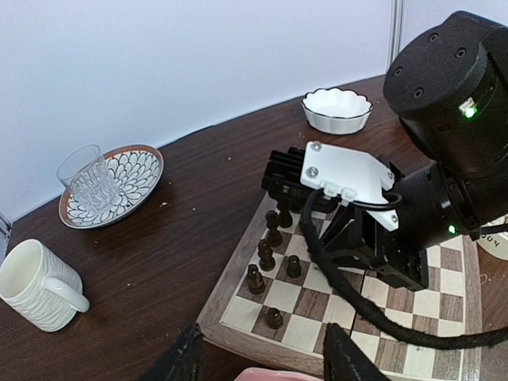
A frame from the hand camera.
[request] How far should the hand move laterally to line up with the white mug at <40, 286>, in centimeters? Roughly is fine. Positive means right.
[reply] -25
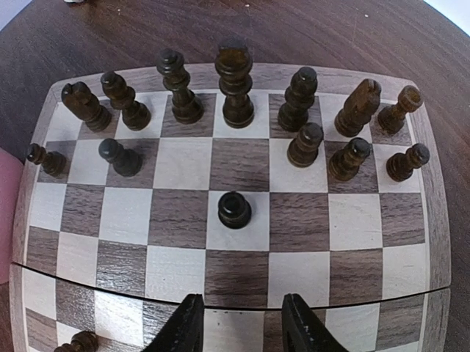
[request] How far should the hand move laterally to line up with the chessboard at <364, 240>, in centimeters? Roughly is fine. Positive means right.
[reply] 6
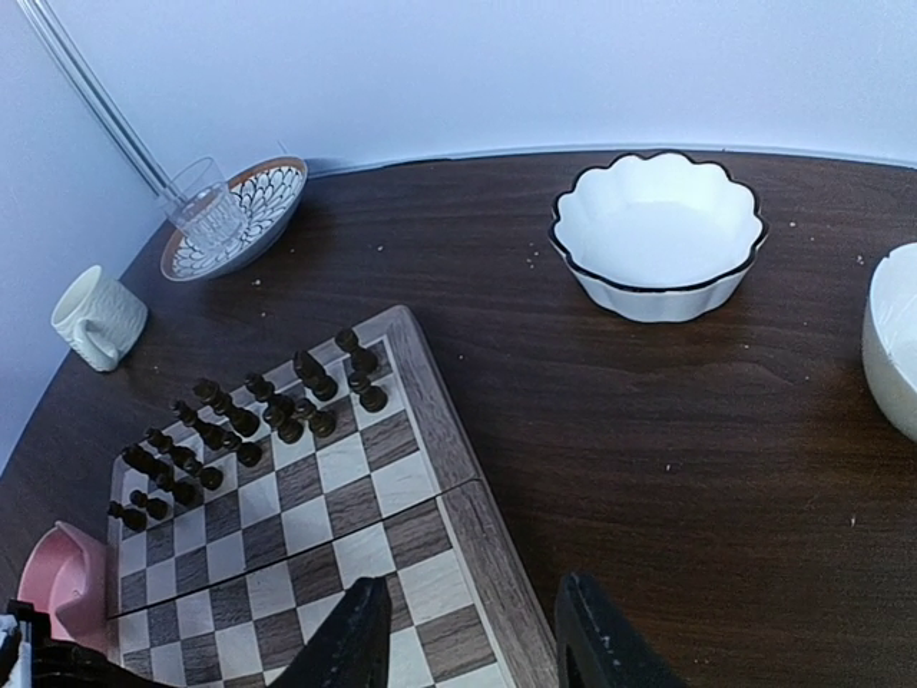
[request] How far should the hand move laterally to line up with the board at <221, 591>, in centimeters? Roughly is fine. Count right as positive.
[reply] -14
